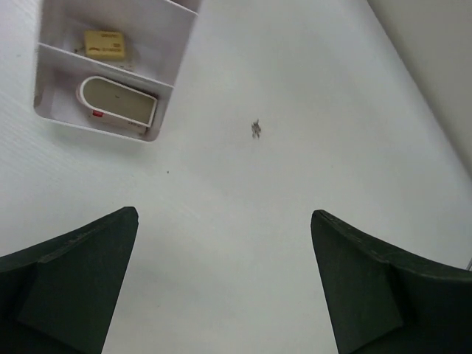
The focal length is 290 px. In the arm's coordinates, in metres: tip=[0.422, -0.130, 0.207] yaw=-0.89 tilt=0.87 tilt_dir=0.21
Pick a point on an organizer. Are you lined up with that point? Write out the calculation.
Organizer: pixel (147, 37)
Going straight down, the gripper lands at: (147, 176)
Gap right in the picture ≈ -0.004 m
Gap up in the picture ≈ 0.130 m
Picture right, in the arm's axes = (cos(yaw), sin(yaw)) = (cos(-0.89), sin(-0.89)) = (0.629, -0.777)
Picture up, in the arm's axes = (-sin(yaw), cos(yaw)) = (0.777, 0.629)
Move = gap right × picture right + gap up × picture up = -0.004 × (0.629, -0.777) + 0.130 × (0.777, 0.629) = (0.098, 0.085) m
Target = tip + move = (0.422, -0.130) + (0.098, 0.085) = (0.520, -0.045) m
Length of the move = √(0.098² + 0.085²) = 0.130 m
Lined up (within 0.02 m)? 0.130 ≥ 0.02, so no
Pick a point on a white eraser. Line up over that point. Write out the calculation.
White eraser: pixel (118, 103)
Going straight down, the gripper lands at: (147, 176)
Gap right in the picture ≈ -0.032 m
Gap up in the picture ≈ 0.070 m
Picture right, in the arm's axes = (cos(yaw), sin(yaw)) = (cos(-0.89), sin(-0.89)) = (0.629, -0.777)
Picture up, in the arm's axes = (-sin(yaw), cos(yaw)) = (0.777, 0.629)
Move = gap right × picture right + gap up × picture up = -0.032 × (0.629, -0.777) + 0.070 × (0.777, 0.629) = (0.034, 0.069) m
Target = tip + move = (0.422, -0.130) + (0.034, 0.069) = (0.456, -0.061) m
Length of the move = √(0.034² + 0.069²) = 0.077 m
Already lined up (within 0.02 m)? 0.077 ≥ 0.02, so no
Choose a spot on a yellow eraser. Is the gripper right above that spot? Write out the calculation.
Yellow eraser: pixel (103, 43)
Going straight down, the gripper lands at: (147, 176)
Gap right in the picture ≈ -0.041 m
Gap up in the picture ≈ 0.123 m
Picture right, in the arm's axes = (cos(yaw), sin(yaw)) = (cos(-0.89), sin(-0.89)) = (0.629, -0.777)
Picture up, in the arm's axes = (-sin(yaw), cos(yaw)) = (0.777, 0.629)
Move = gap right × picture right + gap up × picture up = -0.041 × (0.629, -0.777) + 0.123 × (0.777, 0.629) = (0.070, 0.109) m
Target = tip + move = (0.422, -0.130) + (0.070, 0.109) = (0.492, -0.021) m
Length of the move = √(0.070² + 0.109²) = 0.130 m
Lined up (within 0.02 m)? 0.130 ≥ 0.02, so no
